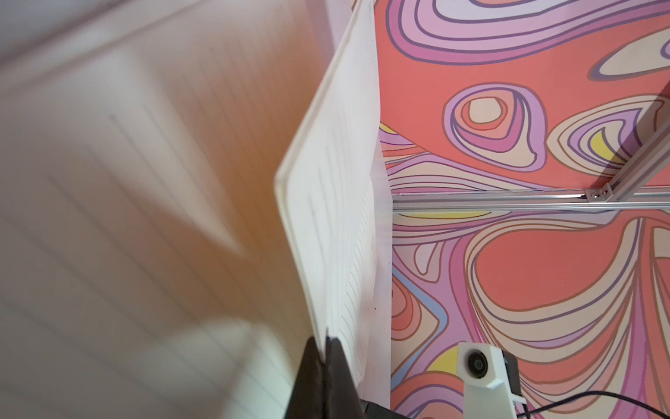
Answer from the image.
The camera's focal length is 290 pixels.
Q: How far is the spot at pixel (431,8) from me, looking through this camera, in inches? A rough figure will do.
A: 14 inches
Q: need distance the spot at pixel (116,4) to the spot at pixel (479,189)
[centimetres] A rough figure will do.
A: 74 centimetres
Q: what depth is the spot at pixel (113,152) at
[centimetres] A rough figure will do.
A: 6 centimetres
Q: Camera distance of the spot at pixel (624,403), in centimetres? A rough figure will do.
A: 51 centimetres
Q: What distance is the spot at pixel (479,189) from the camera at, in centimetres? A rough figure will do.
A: 70 centimetres
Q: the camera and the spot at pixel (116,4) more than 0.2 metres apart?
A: no
